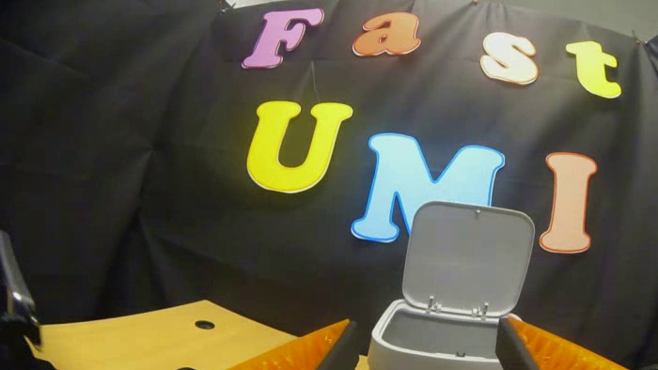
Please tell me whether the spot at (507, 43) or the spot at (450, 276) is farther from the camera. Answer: the spot at (507, 43)
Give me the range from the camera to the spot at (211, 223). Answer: about 84.3cm
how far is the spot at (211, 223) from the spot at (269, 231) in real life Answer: about 20.8cm
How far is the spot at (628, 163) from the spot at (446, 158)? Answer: about 54.5cm
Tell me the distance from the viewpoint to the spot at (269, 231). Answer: about 78.0cm
